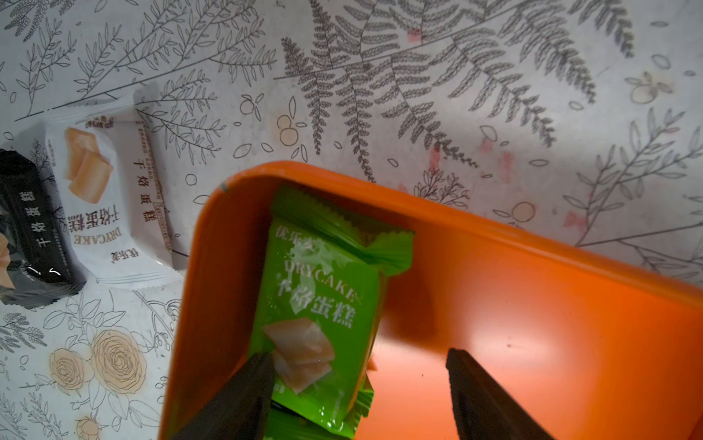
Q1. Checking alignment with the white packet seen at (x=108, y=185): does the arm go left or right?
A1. left

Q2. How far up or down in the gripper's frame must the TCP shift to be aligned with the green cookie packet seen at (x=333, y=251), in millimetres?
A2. up 43mm

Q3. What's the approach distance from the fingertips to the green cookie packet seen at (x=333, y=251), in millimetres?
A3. 6mm

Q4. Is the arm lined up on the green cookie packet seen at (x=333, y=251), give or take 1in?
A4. no

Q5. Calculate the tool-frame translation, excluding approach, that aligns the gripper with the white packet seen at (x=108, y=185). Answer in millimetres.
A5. left 116mm; up 50mm

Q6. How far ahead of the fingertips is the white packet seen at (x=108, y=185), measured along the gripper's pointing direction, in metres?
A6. 0.048m

